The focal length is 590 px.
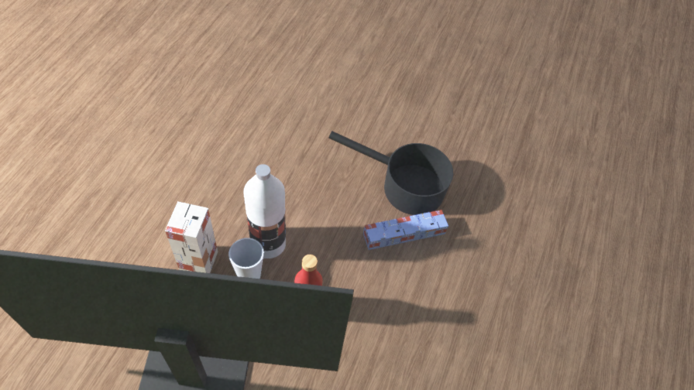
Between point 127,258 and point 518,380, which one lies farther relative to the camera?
point 127,258

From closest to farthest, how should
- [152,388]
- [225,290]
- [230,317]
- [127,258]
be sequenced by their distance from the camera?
[225,290] → [230,317] → [152,388] → [127,258]

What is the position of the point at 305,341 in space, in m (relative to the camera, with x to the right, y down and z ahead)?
(-0.074, 0.260, 1.053)

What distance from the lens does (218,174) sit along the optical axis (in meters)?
1.585

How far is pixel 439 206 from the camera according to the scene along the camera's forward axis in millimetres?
1581

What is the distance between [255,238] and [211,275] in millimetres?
524

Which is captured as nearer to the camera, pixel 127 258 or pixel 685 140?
pixel 127 258

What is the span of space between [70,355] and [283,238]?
1.743ft

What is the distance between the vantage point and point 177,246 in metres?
1.303

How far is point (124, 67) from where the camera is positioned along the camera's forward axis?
1771mm

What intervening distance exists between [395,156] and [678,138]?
2.930 feet

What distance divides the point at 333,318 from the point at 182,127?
3.025ft

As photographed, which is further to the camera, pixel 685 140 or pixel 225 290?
pixel 685 140

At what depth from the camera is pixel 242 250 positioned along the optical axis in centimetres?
138.7

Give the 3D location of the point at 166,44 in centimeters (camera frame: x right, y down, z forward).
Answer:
(-55.8, -46.7, 183.8)

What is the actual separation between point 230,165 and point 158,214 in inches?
9.06

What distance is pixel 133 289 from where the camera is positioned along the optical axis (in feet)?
3.031

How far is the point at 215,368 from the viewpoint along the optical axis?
4.237ft

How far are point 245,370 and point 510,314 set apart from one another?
2.082 feet

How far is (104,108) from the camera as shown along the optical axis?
167.9cm

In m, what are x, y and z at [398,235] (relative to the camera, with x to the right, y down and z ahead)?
(0.128, 0.101, 1.473)

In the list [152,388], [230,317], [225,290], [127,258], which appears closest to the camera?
[225,290]

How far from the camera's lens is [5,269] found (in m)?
0.905
